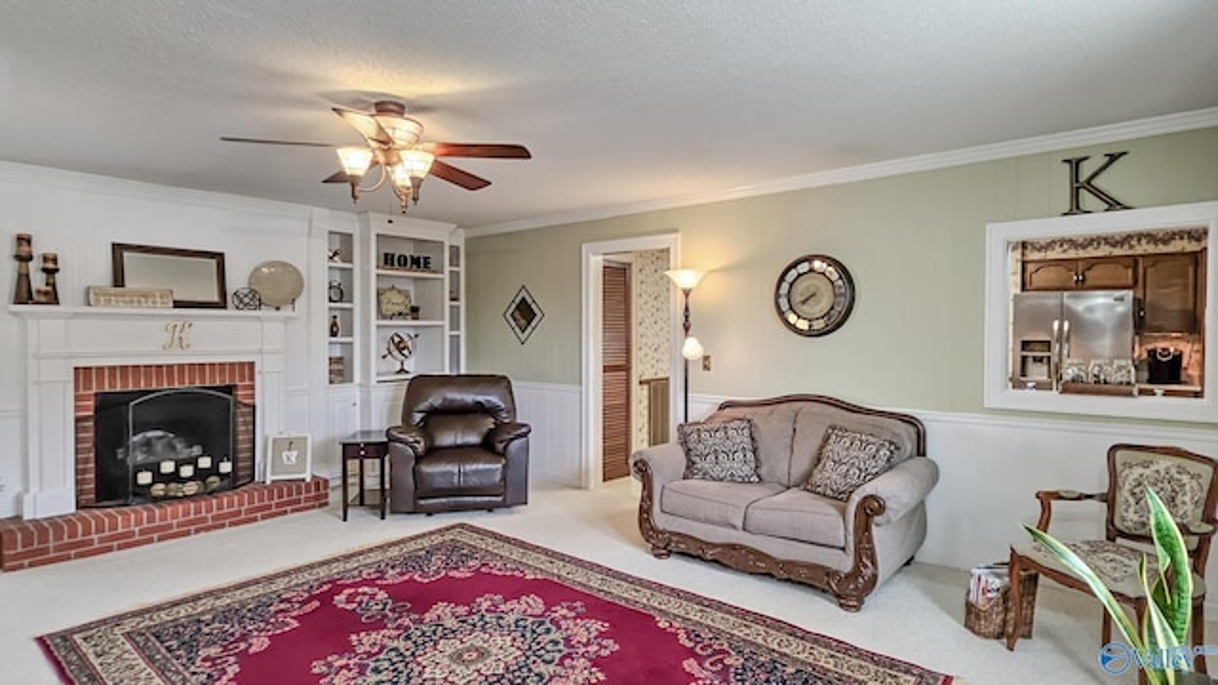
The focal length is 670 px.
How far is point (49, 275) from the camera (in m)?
4.488
